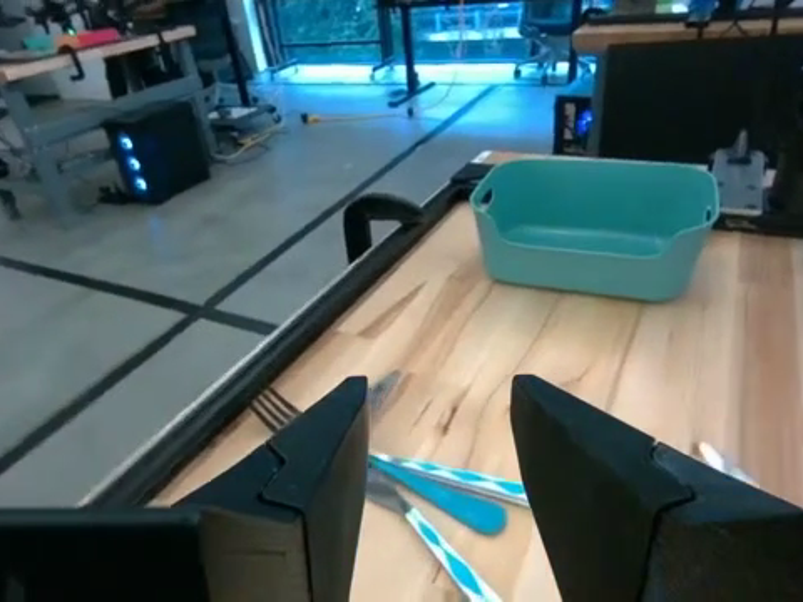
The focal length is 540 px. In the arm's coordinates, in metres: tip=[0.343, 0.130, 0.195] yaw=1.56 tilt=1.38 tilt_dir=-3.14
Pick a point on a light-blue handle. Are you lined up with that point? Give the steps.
Light-blue handle: pixel (479, 512)
Going straight down, the gripper lands: below the image
Gap right in the image ≈ 0.021 m
Gap up in the image ≈ 0.123 m
Image right, in the arm's axes = (cos(yaw), sin(yaw)) = (cos(1.56), sin(1.56)) = (0.011, 1.000)
Image up, in the arm's axes = (-sin(yaw), cos(yaw)) = (-1.000, 0.011)
Move = gap right · image right + gap up · image up = 0.021 · (0.011, 1.000) + 0.123 · (-1.000, 0.011) = (-0.123, 0.022) m
New position = tip + move = (0.343, 0.130) + (-0.123, 0.022) = (0.220, 0.152) m
Length of the move = √((-0.123)² + 0.022²) = 0.125 m
Lined up (within 0.02 m)? 0.125 ≥ 0.02, so no
